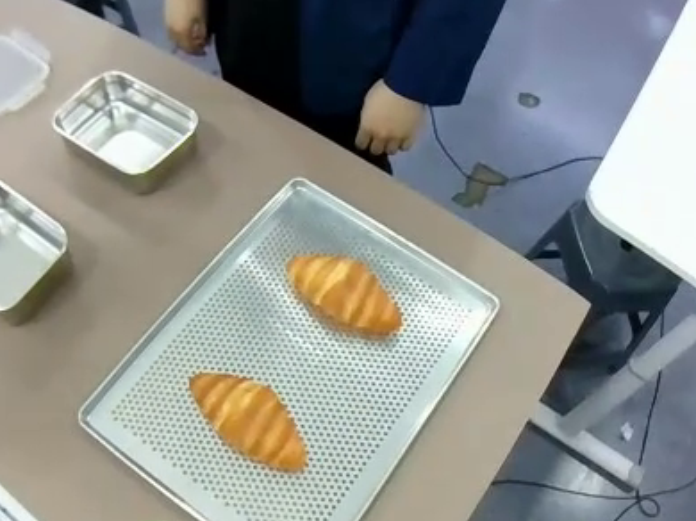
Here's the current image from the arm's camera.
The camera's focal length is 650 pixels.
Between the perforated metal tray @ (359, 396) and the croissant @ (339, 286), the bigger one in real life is the perforated metal tray.
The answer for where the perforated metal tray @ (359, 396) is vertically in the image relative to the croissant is down.
